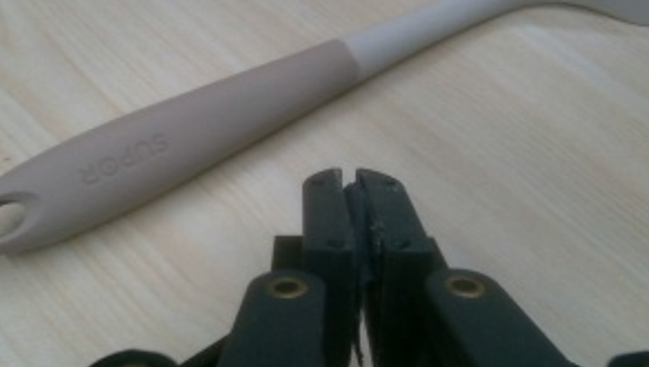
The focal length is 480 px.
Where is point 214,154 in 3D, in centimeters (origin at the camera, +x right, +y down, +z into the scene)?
(-3.2, -0.8, 14.0)

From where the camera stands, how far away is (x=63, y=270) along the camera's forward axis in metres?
0.130

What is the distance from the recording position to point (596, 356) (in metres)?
0.134

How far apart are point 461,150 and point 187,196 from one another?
0.284 feet

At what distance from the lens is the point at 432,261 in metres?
0.075

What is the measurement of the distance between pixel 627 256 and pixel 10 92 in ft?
0.653

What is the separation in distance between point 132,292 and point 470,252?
0.096m

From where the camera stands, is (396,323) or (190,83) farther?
(190,83)

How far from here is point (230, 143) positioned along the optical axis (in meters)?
0.142

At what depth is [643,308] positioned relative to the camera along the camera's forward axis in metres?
0.141

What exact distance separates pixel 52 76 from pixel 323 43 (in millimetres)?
90

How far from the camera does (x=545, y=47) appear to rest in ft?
0.582

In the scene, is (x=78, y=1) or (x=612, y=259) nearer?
(x=612, y=259)

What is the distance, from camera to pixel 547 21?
183mm

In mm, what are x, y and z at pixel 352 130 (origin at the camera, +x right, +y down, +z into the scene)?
(9, -17, 156)

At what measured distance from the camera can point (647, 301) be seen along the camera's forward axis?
0.467ft

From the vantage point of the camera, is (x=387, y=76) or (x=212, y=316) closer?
(x=212, y=316)

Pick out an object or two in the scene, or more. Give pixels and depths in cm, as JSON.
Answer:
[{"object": "handle", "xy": [170, 145], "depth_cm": 13.2}]
